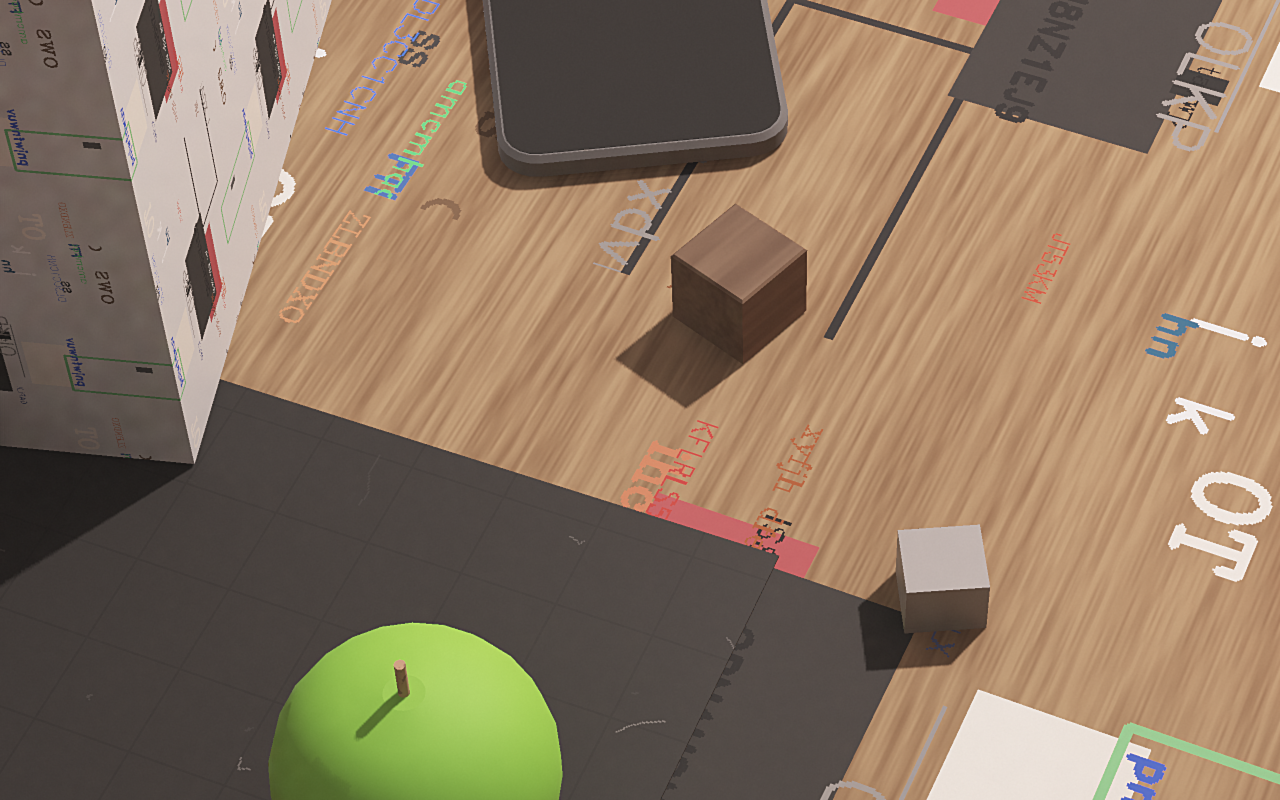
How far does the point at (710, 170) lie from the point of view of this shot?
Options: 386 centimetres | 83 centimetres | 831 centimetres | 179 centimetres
83 centimetres
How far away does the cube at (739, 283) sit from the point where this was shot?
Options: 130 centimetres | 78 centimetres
78 centimetres
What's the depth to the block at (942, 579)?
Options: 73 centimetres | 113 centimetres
73 centimetres
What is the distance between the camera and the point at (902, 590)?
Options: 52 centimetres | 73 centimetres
73 centimetres
